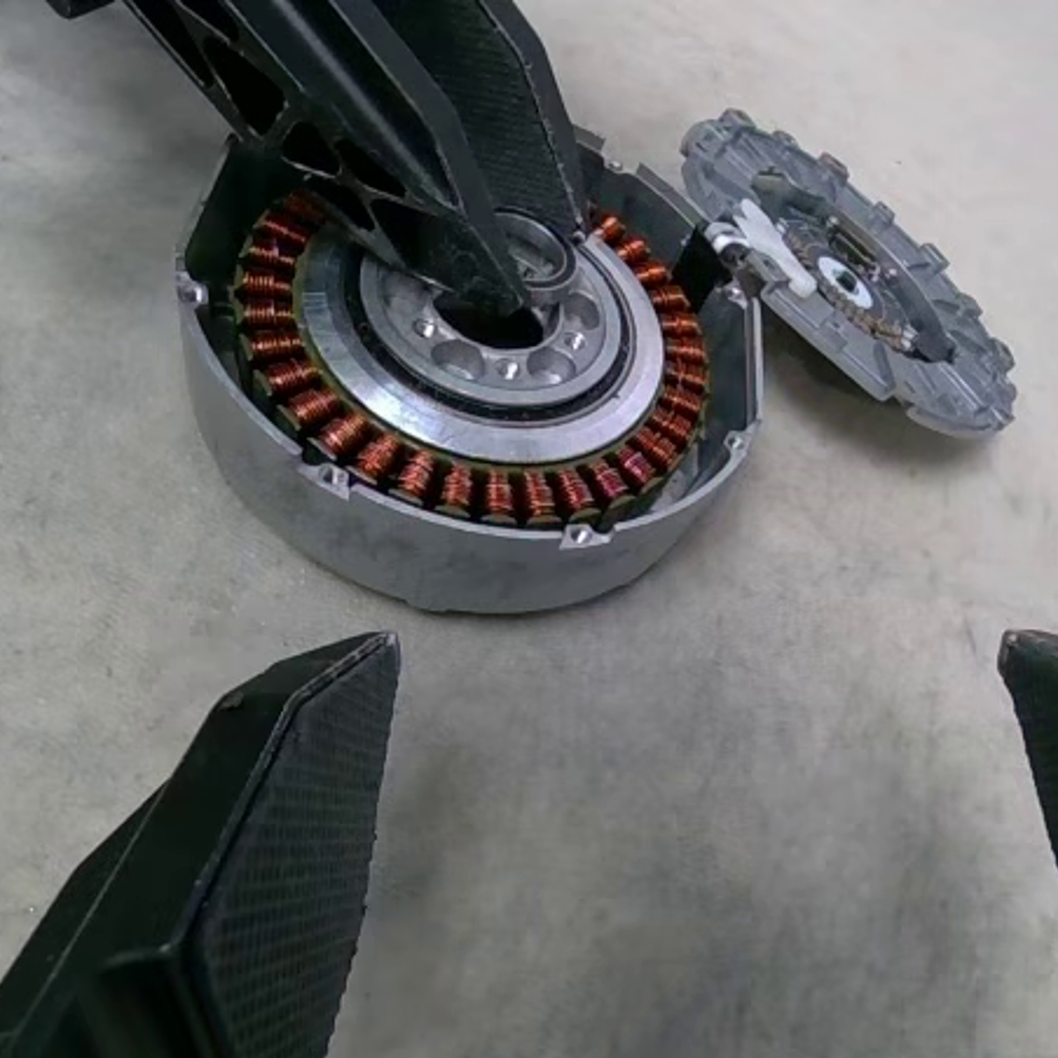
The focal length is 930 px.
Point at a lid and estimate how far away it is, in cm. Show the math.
Pixel: (869, 293)
Endpoints: (689, 131), (1009, 420)
Size in the image = sqrt((1009 - 689)^2 + (420 - 131)^2) = 431 px
Real size ≈ 8.3 cm
Distance from the camera = focal length * real size / size in the image = 930 * 8.3 / 431 = 17.9 cm
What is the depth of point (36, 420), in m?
0.122
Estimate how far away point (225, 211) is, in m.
0.125
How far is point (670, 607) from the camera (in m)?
0.144
